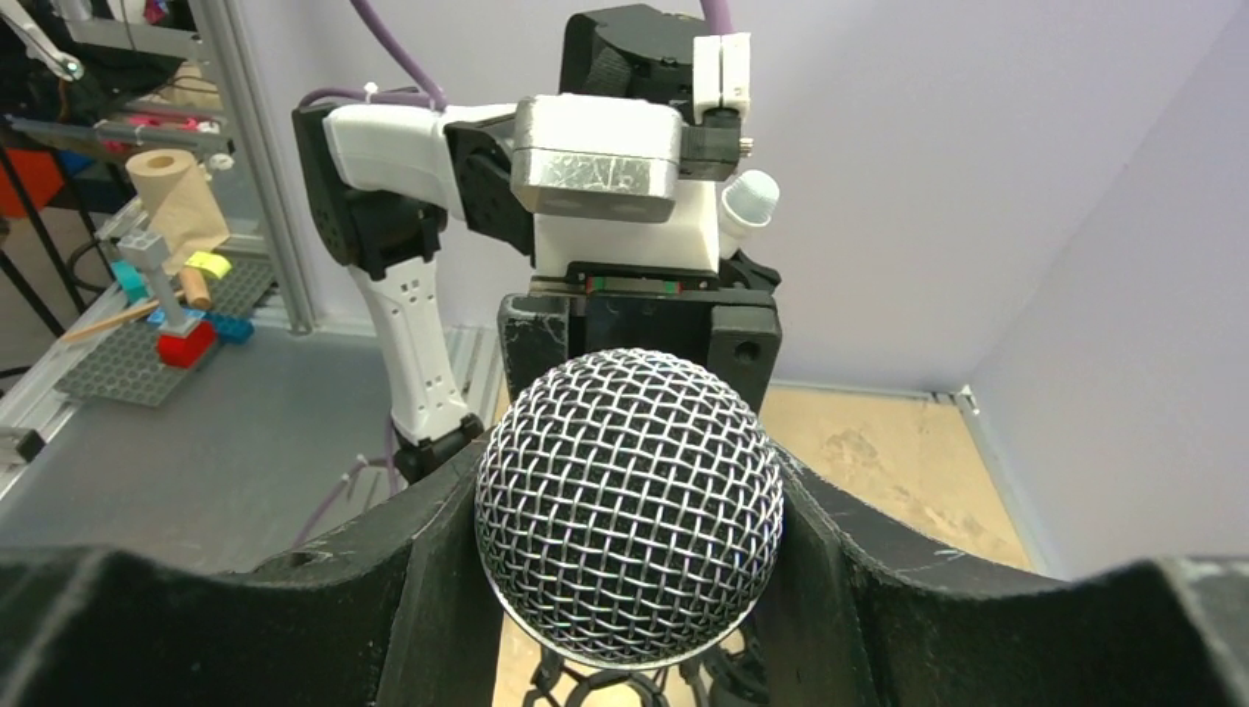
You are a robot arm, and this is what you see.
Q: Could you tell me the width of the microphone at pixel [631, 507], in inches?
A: 1.9 inches
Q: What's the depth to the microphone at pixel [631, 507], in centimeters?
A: 9.4 centimeters
